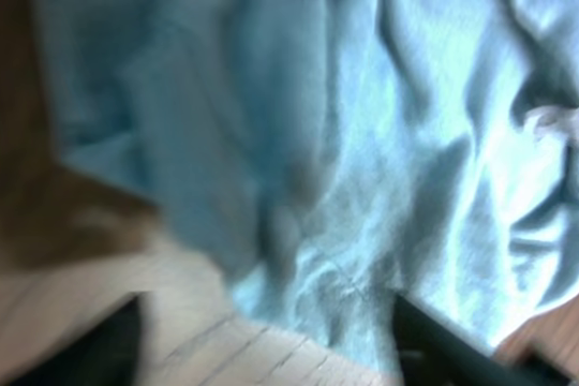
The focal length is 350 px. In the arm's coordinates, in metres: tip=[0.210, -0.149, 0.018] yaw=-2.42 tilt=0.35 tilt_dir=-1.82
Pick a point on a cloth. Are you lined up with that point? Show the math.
Cloth: at (313, 122)
Spot straight below the gripper: (238, 270)
Gap right in the picture ~ 0.026 m
Gap up in the picture ~ 0.052 m
Picture right, in the arm's axes = (cos(yaw), sin(yaw)) = (cos(-2.42), sin(-2.42)) = (-0.751, -0.661)
Picture up, in the arm's axes = (-sin(yaw), cos(yaw)) = (0.661, -0.751)
Move = gap right * picture right + gap up * picture up = 0.026 * (-0.751, -0.661) + 0.052 * (0.661, -0.751) = (0.015, -0.056) m
New position = tip + move = (0.210, -0.149) + (0.015, -0.056) = (0.225, -0.205) m
Length of the move = sqrt(0.015**2 + (-0.056)**2) = 0.058 m
Lined up (within 0.02 m)? 0.058 >= 0.02, so no
